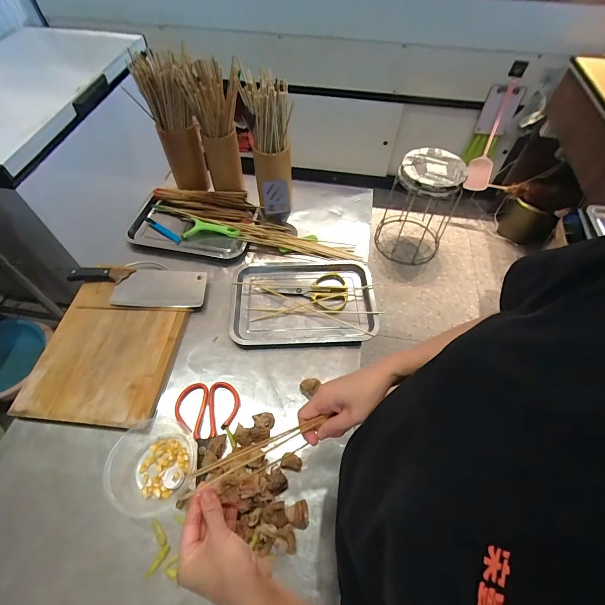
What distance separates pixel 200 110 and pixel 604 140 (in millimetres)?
1371

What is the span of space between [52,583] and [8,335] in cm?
135.2

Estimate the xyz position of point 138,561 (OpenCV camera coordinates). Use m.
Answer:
(-0.237, 0.373, 0.477)

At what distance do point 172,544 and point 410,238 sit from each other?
5.701ft

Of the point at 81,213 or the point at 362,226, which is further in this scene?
the point at 81,213

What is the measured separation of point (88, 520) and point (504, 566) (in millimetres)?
590

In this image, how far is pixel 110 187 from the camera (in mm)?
1528

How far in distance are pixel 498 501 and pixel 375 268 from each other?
1.491 metres

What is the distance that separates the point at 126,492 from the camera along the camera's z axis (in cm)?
50.5

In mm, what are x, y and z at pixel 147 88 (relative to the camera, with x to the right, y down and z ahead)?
(-336, -464, 718)

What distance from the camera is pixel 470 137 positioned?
5.422 ft

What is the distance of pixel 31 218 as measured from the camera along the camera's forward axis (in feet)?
3.649

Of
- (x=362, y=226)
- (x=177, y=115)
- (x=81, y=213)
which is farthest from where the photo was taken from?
(x=81, y=213)

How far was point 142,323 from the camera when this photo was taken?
2.182 feet

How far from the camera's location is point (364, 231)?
926 mm

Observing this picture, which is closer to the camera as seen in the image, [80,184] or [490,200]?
[80,184]

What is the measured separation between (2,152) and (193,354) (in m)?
1.438

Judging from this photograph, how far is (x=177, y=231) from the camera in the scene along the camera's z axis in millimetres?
853

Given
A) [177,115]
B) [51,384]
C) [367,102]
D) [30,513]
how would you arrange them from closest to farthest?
[30,513] < [51,384] < [177,115] < [367,102]

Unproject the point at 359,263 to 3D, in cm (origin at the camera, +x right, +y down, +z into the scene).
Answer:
(13.0, -9.1, 76.2)

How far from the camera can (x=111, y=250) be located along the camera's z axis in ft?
5.850

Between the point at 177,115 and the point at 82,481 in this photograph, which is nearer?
the point at 82,481

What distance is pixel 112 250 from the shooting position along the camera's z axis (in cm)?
178.6
